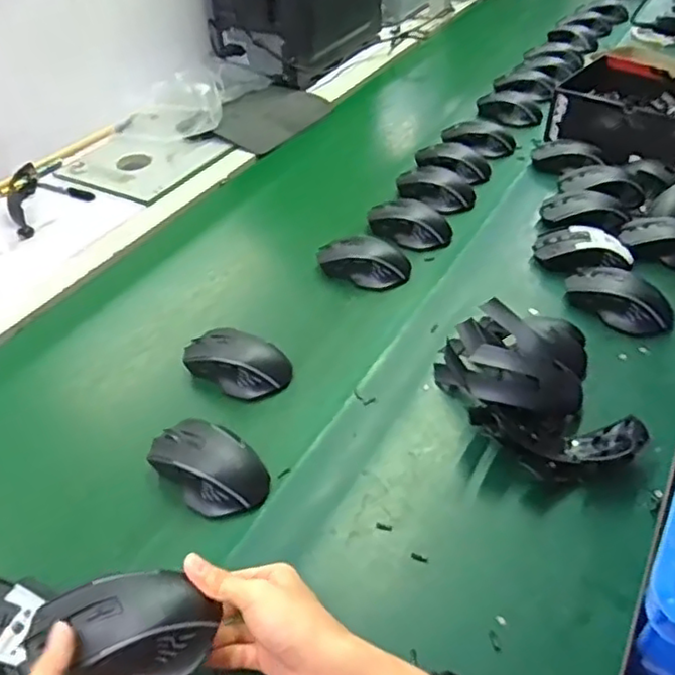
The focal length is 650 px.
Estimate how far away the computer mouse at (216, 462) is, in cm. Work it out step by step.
Opposite edges: (173, 425), (251, 509)
True size ≈ 10.4 cm
Size in the image = √((251 − 173)² + (509 − 425)²) = 115 px
Distance = focal length × true size ÷ size in the image = 650 × 10.4 ÷ 115 = 58.8 cm
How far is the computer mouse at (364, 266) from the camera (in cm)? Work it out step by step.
Opposite edges: (320, 248), (409, 278)
True size ≈ 11.9 cm
Size in the image = √((409 − 320)² + (278 − 248)²) = 94 px
Distance = focal length × true size ÷ size in the image = 650 × 11.9 ÷ 94 = 82.3 cm
